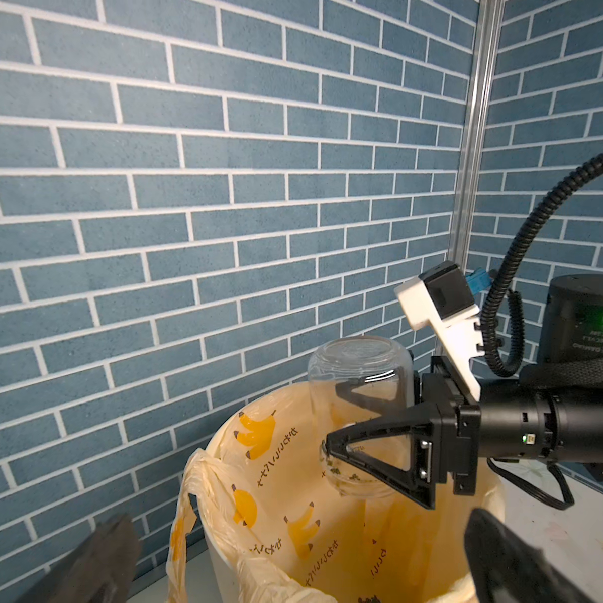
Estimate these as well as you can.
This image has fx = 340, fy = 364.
Question: Report the distance the jar at (361,377) lies ahead of the fingertips along the gripper's heading.
[1] 13.6 cm
[2] 8.4 cm
Answer: 1

Question: The gripper needs to line up with the jar at (361,377); what side-to-side move does that take?
[1] left 4.4 cm
[2] right 4.4 cm
Answer: 2

